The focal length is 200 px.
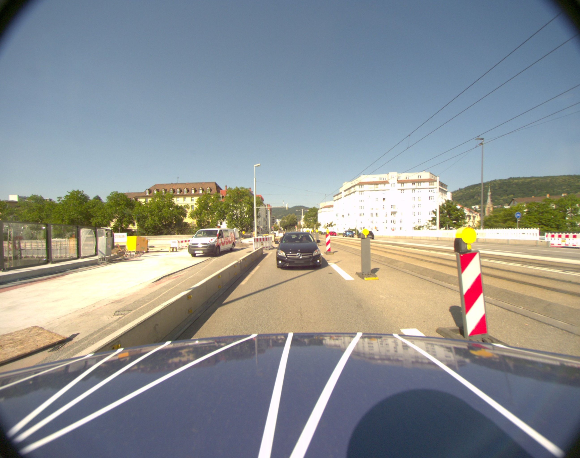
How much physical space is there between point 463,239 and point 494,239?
367 cm

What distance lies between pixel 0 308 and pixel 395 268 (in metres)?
11.4

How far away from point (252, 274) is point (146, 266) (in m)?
7.21

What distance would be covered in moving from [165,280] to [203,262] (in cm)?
404

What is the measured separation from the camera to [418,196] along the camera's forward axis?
249 ft

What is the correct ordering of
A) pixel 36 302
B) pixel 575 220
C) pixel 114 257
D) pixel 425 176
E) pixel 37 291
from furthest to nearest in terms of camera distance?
pixel 425 176
pixel 575 220
pixel 114 257
pixel 37 291
pixel 36 302

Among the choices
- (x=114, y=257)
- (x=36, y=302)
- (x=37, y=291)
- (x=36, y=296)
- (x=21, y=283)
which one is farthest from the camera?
(x=114, y=257)

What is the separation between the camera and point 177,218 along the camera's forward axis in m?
70.2

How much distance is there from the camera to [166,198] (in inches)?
2668

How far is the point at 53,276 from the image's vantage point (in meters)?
8.28

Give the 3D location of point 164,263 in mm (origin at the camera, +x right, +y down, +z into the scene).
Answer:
(-7546, 1897, 12137)

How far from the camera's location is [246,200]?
6179 cm

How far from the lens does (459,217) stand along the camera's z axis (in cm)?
5655

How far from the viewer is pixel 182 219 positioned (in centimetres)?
6928

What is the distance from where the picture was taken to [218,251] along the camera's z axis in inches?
545

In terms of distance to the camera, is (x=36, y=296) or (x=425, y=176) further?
(x=425, y=176)

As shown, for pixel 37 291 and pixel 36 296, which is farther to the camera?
pixel 37 291

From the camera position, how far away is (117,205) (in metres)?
67.8

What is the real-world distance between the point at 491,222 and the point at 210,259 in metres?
71.3

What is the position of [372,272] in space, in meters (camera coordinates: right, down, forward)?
(2.95, 1.51, 7.42)

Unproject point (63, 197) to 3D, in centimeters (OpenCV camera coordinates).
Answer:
(-7682, -1141, 6875)

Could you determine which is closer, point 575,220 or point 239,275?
point 239,275

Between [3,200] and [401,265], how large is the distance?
127 metres
